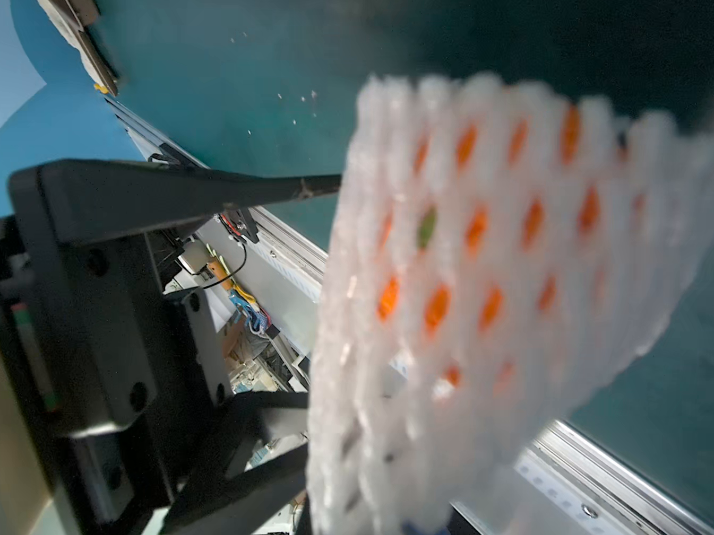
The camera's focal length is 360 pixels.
Let me know the depth of the surface at (700,441). Roughly is fine.
6 inches

The surface at (210,143): more than 6 inches from the lens or not?
Yep

Assess if the surface at (594,496) is at a larger distance from the camera than the surface at (190,493).
Yep

Work out how much farther the surface at (513,518) lies from the camera than the surface at (241,500) does. Roughly is fine.
12 inches

Please tell me the depth of the surface at (179,530) as seen from the camera. Roughly is fine.
4 inches

Quick check: how far is the surface at (241,500) from the surface at (210,143)? Roughly is fine.
12 inches

